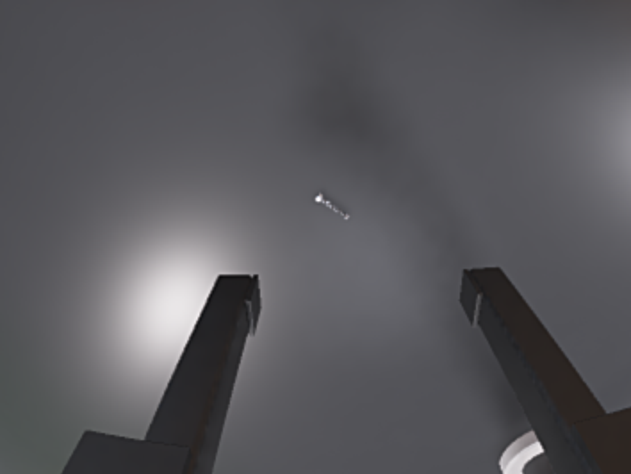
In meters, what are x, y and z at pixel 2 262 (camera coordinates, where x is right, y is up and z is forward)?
(-0.296, -0.035, 0.343)

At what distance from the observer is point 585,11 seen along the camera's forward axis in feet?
0.79

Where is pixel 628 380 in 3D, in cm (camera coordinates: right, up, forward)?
(33.4, -17.1, 37.6)

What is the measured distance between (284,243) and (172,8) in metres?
0.18

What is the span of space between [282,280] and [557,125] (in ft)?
0.77

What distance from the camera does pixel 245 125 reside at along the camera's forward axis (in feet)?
0.94

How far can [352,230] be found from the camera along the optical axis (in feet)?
1.03

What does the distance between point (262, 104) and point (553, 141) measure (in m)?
0.21

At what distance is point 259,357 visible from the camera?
36.2 centimetres

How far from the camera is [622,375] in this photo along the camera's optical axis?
0.37 m

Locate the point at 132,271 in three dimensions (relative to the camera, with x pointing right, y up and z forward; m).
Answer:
(-0.148, -0.031, 0.336)

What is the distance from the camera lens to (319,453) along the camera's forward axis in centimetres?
41.1

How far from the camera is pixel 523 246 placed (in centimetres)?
31.5

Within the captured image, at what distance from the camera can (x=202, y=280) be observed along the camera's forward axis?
0.34 meters

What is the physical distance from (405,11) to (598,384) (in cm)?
40.6

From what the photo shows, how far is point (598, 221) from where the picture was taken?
0.30 meters
